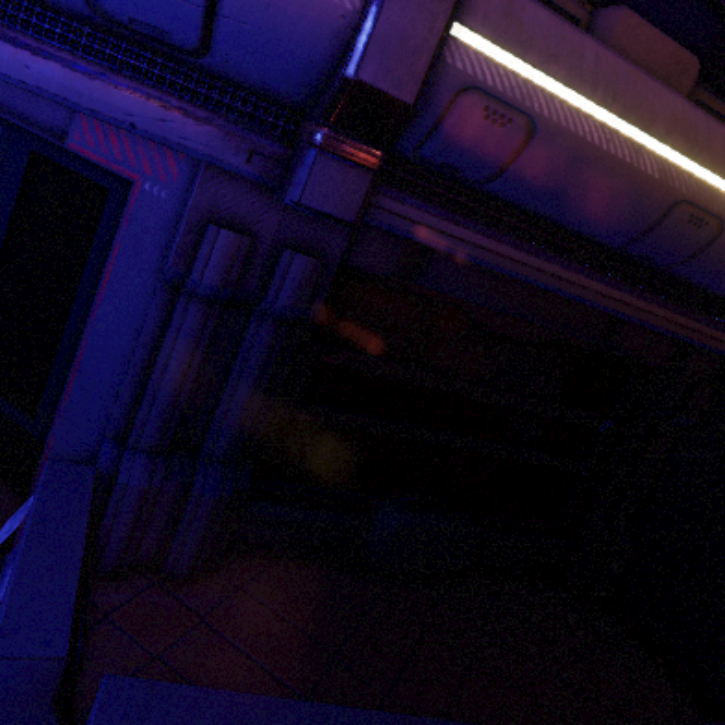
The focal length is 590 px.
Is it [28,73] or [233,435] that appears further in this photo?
[233,435]

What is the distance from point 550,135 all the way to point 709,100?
257 cm

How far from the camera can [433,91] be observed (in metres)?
3.15

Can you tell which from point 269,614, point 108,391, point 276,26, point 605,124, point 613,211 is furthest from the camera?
point 269,614

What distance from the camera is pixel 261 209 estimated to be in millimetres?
3874

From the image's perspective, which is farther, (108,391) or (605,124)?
(108,391)

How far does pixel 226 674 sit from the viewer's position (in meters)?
4.21

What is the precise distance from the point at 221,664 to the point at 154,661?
421mm

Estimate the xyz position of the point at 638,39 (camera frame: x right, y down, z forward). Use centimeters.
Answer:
(221, -259, 426)

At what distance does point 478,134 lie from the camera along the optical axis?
11.1 feet

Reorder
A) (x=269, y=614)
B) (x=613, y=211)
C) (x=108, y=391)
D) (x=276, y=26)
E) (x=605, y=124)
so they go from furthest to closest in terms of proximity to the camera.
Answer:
1. (x=269, y=614)
2. (x=108, y=391)
3. (x=613, y=211)
4. (x=605, y=124)
5. (x=276, y=26)

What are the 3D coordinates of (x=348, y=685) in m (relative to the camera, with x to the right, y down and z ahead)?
(-0.07, 2.18, 4.49)

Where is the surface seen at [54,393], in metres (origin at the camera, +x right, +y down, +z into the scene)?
(-2.32, 0.18, 4.74)

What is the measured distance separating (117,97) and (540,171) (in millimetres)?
2542

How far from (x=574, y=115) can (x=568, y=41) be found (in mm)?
450

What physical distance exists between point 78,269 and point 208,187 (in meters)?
1.47

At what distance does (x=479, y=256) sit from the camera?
4.05 meters

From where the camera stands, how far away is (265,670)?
4349mm

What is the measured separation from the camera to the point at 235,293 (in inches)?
162

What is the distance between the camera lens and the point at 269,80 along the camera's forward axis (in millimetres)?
3082

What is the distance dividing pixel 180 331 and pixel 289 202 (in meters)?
1.36

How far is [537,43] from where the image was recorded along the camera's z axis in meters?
3.23

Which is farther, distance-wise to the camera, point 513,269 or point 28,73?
point 513,269
